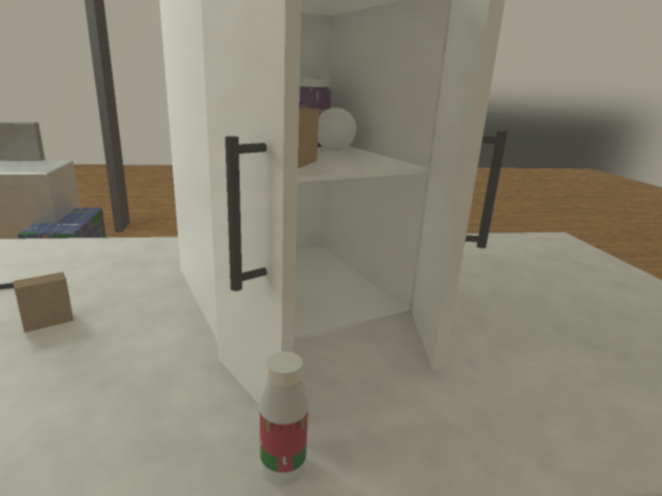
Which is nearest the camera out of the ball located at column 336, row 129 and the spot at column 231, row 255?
spot at column 231, row 255
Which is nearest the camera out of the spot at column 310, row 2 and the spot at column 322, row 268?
spot at column 310, row 2
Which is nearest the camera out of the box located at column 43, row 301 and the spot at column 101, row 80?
box located at column 43, row 301
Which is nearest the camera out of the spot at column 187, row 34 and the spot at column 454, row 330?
spot at column 187, row 34
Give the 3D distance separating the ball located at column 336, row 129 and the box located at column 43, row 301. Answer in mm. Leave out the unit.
483
